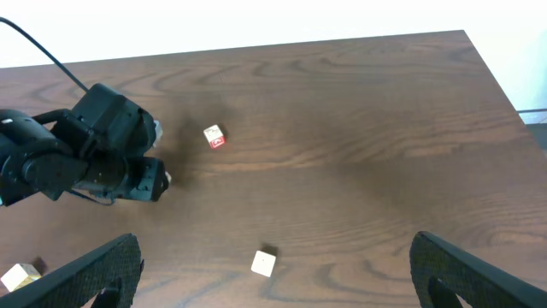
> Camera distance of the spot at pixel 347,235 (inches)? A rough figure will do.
19 in.
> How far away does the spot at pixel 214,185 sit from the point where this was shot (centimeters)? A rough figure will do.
53 cm.
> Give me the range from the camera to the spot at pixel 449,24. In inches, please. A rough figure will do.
28 in.
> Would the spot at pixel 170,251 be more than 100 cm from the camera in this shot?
No.
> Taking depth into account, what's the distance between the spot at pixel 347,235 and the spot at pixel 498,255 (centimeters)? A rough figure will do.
25 cm.
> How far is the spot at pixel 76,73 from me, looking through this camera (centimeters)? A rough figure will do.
68 cm.
